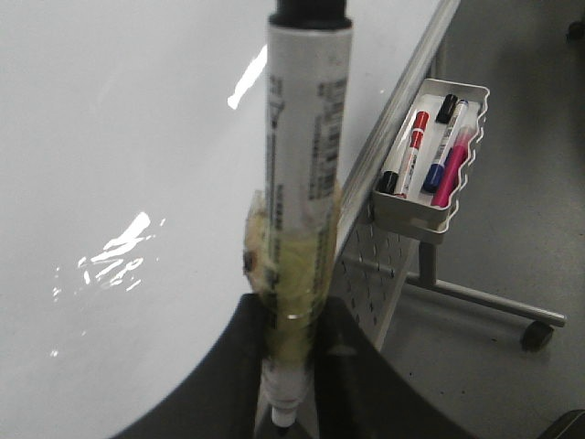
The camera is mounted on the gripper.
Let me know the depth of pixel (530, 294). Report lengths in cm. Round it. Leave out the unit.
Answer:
109
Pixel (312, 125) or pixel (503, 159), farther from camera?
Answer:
pixel (503, 159)
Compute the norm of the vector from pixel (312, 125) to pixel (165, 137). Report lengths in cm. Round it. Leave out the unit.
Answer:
19
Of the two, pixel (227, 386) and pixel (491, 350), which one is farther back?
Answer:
pixel (491, 350)
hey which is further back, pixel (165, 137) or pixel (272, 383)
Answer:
pixel (165, 137)
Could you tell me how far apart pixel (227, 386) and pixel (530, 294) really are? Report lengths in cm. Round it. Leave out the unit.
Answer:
119
